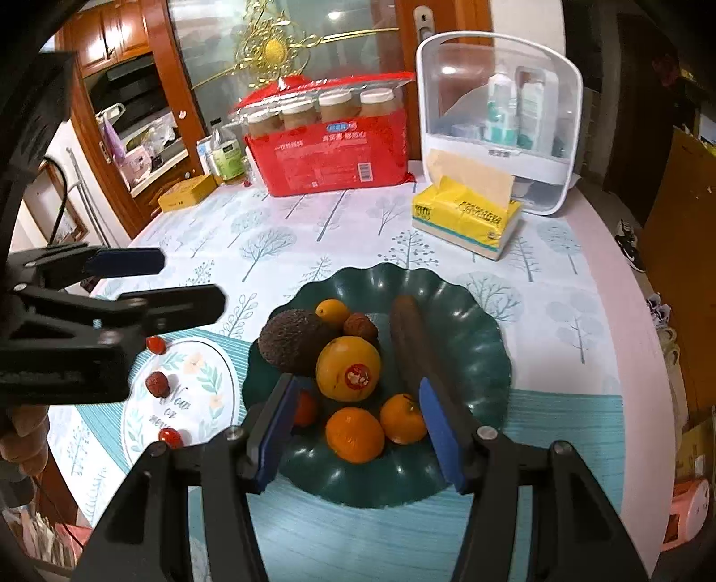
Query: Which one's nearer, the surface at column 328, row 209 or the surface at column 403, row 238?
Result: The surface at column 403, row 238
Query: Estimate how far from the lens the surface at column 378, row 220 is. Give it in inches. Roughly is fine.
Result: Roughly 16 in
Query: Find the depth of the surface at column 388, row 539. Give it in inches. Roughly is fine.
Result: Roughly 6 in
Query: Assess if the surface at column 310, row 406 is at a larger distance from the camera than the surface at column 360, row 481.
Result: Yes
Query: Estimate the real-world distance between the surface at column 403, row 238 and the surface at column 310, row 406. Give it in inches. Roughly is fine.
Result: Roughly 10 in
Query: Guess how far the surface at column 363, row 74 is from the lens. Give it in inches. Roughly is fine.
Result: Roughly 18 in
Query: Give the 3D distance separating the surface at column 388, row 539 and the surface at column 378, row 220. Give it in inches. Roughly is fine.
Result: Roughly 16 in
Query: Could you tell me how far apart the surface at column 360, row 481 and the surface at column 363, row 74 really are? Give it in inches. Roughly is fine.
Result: Roughly 28 in
